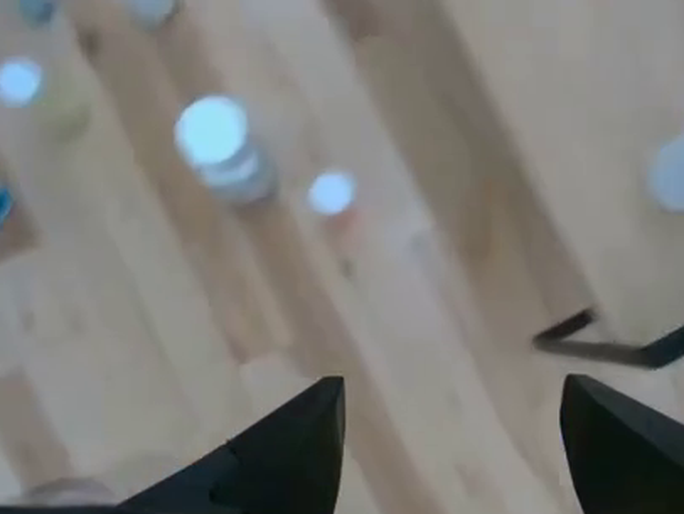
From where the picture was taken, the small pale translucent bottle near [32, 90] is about 13in away.
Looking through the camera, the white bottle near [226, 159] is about 13in away.
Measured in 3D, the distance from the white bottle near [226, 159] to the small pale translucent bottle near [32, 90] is 5in.
